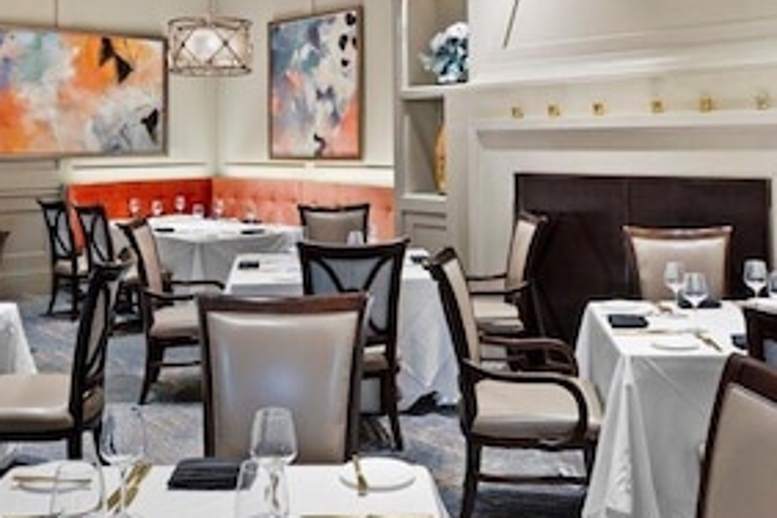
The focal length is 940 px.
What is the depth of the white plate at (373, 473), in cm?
200.2
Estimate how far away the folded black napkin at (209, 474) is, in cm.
198.6
